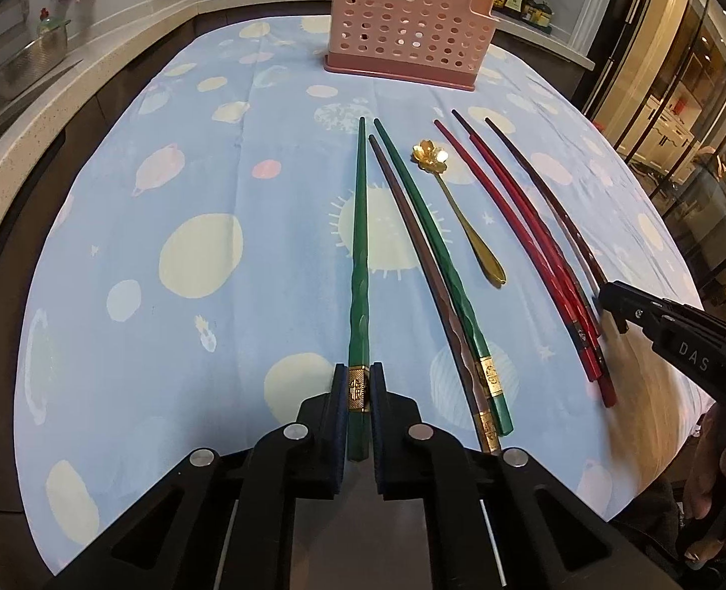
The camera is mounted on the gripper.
The real-world distance between the spot at (216, 124) and the spot at (403, 233) is approximately 18.0 cm.
Along the camera's viewing axis, the spot at (314, 230) is 16.4 cm out.
Looking through the camera, the spot at (403, 233) is about 17.2 cm away.
Looking through the camera, the spot at (380, 178) is about 19.1 cm away.
The photo places the spot at (298, 320) at a depth of 14.0 cm.
The spot at (216, 124) appears at a camera distance of 20.3 cm.
The spot at (454, 452) has a depth from the camera of 6.9 cm.
Relative to the camera, the spot at (548, 98) sits at a depth of 36.2 cm.
